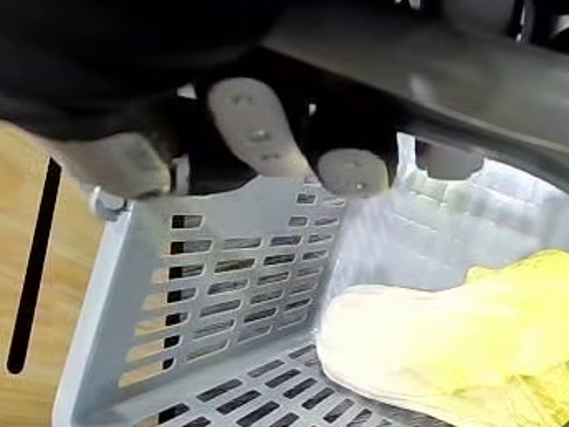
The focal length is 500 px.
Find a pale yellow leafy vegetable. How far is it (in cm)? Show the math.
Position in the image: (500, 355)
Opposite edges: (449, 421), (514, 263)
Apparent span = √((514 - 449)² + (421 - 263)²) = 171 px
Real span ≈ 10.7 cm
Distance from the camera = focal length · real span / apparent span = 500 · 10.7 / 171 = 31.3 cm
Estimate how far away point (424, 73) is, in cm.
6.9
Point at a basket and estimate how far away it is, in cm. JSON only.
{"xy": [199, 407], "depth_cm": 28.3}
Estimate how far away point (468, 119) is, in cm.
6.9
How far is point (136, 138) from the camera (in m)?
0.080
